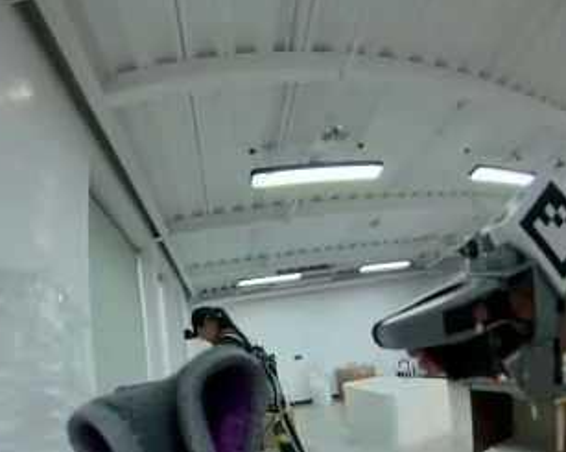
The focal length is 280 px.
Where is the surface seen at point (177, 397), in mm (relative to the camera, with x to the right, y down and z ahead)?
(-29, 49, 65)

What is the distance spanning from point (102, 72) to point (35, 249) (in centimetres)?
124.6

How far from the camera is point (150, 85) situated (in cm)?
149.0

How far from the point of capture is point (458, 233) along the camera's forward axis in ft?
17.145

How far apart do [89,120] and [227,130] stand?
103.5 cm

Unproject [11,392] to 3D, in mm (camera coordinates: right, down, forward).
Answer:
(-311, 175, 181)

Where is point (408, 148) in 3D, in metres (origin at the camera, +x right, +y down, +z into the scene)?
(1.292, -0.827, 2.997)

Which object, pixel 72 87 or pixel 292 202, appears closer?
pixel 72 87

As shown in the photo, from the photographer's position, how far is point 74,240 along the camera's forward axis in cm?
111.6

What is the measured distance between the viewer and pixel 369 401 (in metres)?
2.811

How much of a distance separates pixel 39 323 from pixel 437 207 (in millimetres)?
4600

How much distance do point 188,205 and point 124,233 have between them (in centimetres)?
79.4

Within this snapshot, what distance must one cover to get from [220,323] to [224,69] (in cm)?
154.4

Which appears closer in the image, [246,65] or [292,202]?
[246,65]

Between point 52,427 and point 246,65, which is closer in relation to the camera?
point 52,427

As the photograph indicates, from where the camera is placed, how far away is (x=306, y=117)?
236.4 cm

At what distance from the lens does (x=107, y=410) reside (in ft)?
0.173

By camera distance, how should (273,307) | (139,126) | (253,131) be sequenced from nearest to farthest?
(139,126), (253,131), (273,307)

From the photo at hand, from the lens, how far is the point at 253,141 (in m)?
2.446

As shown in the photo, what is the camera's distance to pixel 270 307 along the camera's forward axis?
4734 mm

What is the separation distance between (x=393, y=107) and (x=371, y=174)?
1.952 ft

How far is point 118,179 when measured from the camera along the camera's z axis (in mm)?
2028

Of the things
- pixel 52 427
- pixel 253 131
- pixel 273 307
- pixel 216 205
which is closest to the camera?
pixel 52 427
